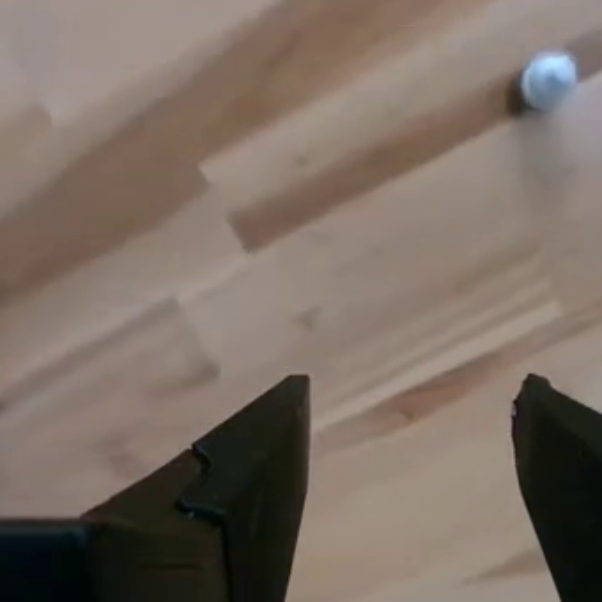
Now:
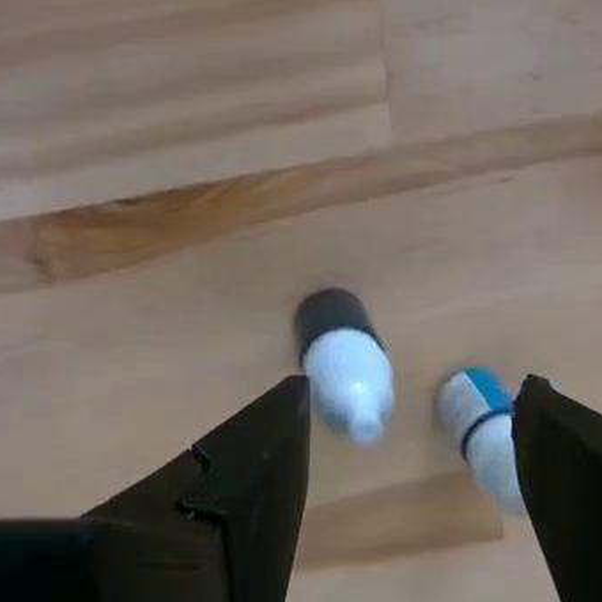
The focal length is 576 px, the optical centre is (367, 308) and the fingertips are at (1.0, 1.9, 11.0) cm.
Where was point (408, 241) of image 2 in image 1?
[580, 366]
